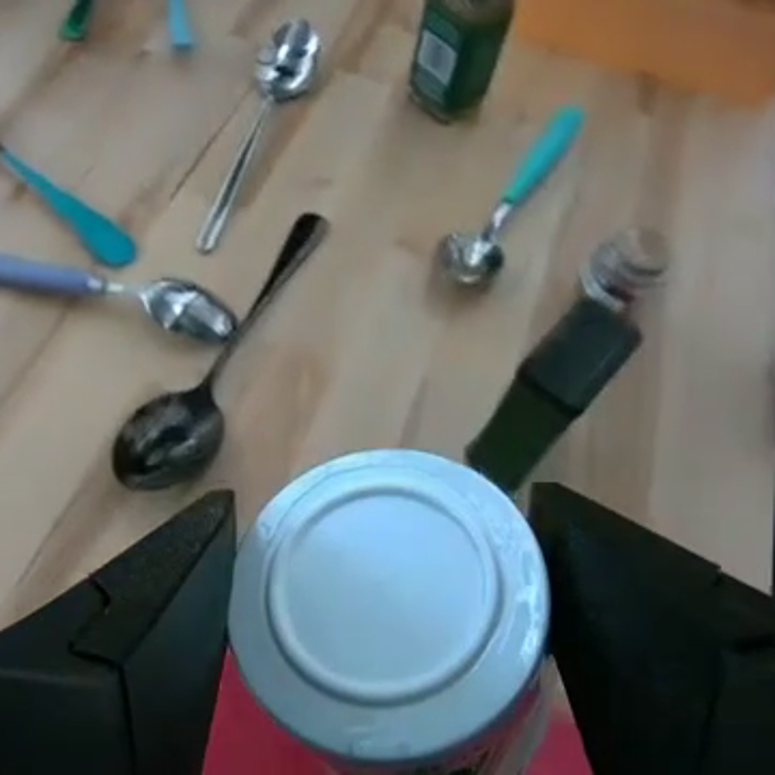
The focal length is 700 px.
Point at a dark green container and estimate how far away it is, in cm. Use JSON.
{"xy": [448, 72], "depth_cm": 43.7}
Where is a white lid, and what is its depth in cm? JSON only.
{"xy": [390, 571], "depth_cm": 9.4}
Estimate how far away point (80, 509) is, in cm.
31.3
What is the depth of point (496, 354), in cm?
37.6
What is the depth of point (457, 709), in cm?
8.3
